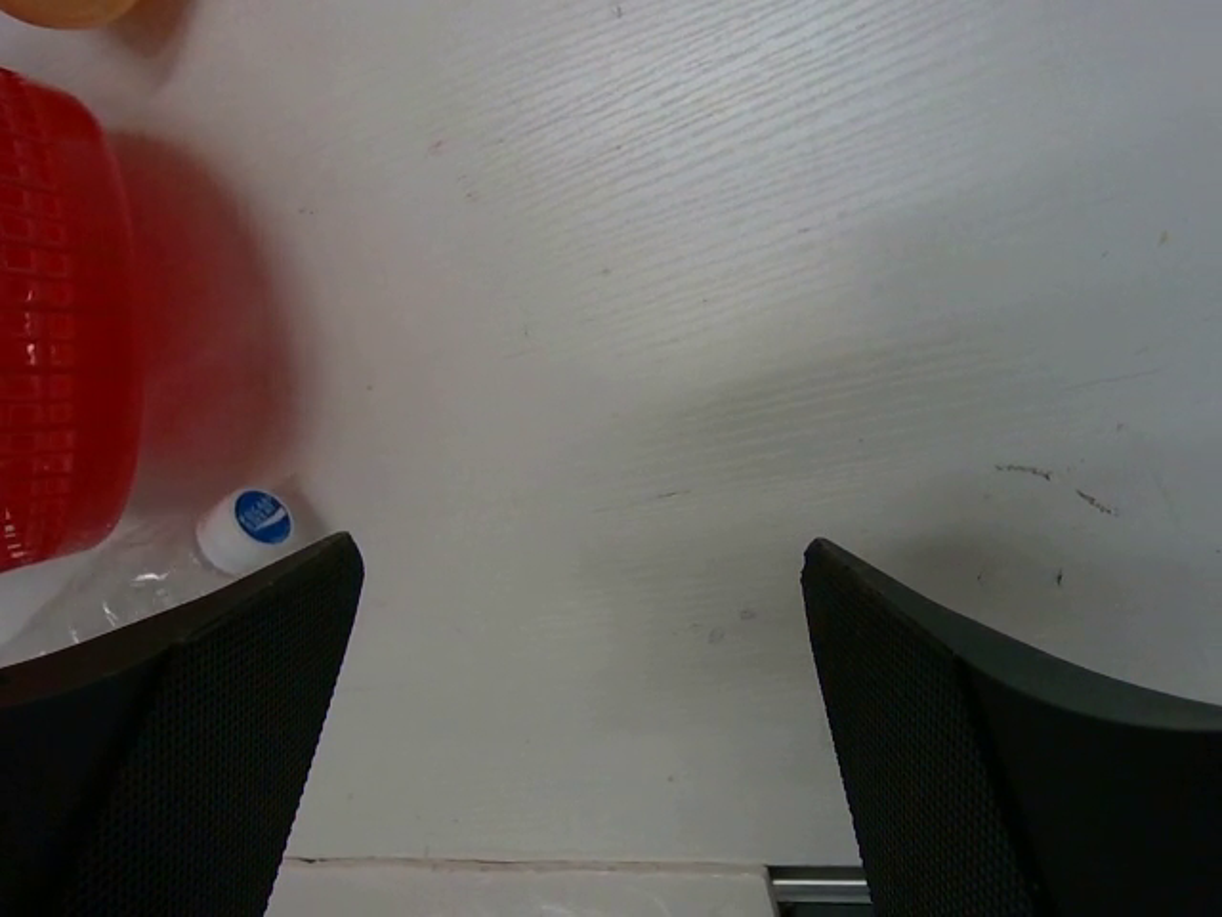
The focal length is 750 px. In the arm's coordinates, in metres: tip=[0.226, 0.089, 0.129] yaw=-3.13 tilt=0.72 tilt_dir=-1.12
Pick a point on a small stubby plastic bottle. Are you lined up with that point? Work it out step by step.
Small stubby plastic bottle: pixel (167, 562)
Spot straight below the gripper: (715, 440)
Error right in the picture ≈ -0.270 m
Error up in the picture ≈ -0.083 m
Picture right, in the arm's axes = (cos(yaw), sin(yaw)) = (cos(-3.13), sin(-3.13)) = (-1.000, -0.012)
Picture up, in the arm's axes = (-sin(yaw), cos(yaw)) = (0.012, -1.000)
Move = error right · picture right + error up · picture up = -0.270 · (-1.000, -0.012) + (-0.083) · (0.012, -1.000) = (0.269, 0.086) m
New position = tip + move = (0.226, 0.089) + (0.269, 0.086) = (0.495, 0.175) m
Length of the move = √(0.269² + 0.086²) = 0.282 m
Lined up (within 0.02 m)? 0.282 ≥ 0.02, so no
